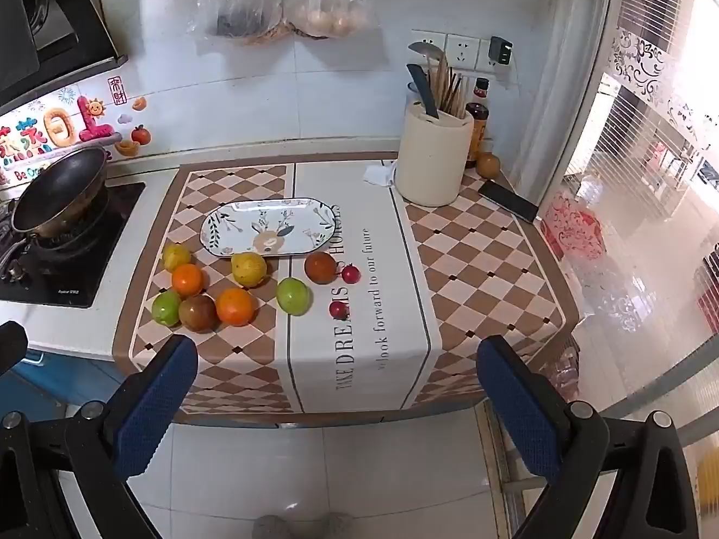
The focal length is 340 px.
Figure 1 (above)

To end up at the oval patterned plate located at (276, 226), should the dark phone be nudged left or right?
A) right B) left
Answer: B
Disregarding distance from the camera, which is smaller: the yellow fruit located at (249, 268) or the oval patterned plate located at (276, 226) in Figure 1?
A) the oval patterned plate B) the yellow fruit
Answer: B
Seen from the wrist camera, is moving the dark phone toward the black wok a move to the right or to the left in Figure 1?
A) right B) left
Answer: B
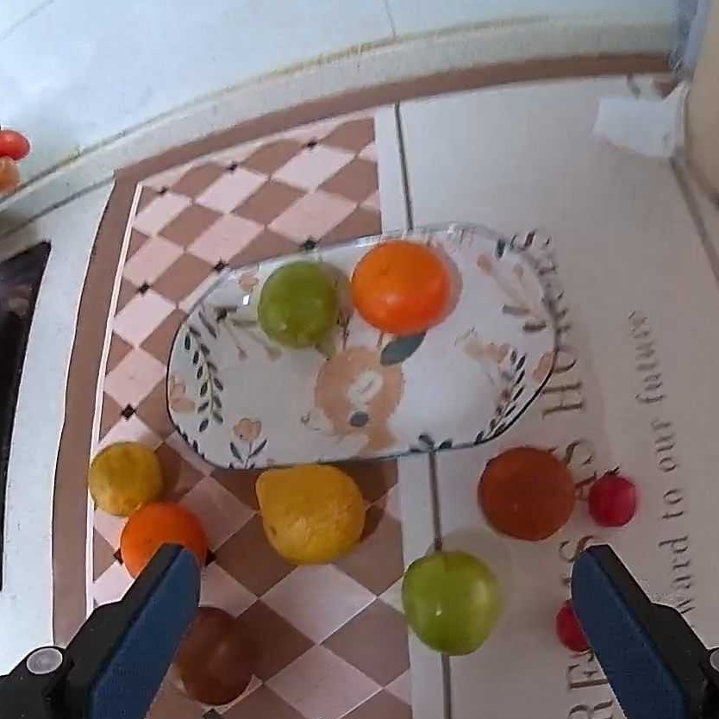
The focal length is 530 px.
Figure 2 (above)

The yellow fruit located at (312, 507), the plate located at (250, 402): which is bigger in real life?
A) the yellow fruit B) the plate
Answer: B
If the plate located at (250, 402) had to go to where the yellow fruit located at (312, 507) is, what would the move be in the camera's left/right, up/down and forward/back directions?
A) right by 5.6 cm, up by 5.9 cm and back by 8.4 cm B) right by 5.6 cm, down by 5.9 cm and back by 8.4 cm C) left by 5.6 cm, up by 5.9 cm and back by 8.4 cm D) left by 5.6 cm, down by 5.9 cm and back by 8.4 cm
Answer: B
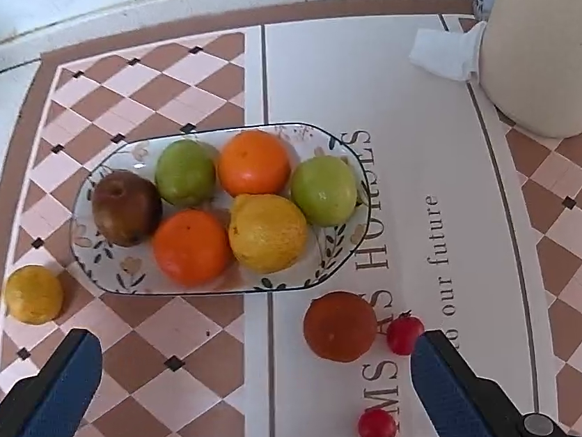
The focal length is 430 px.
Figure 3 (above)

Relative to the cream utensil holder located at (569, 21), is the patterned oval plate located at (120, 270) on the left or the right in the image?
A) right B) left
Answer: B
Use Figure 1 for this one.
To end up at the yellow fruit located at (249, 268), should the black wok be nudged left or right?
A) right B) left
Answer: A
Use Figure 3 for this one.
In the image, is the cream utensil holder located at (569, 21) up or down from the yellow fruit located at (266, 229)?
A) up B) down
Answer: A
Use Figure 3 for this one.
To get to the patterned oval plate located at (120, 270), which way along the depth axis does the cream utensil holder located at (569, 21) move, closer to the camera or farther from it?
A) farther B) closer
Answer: A
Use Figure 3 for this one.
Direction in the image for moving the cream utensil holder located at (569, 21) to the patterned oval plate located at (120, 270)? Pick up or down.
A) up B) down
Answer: B
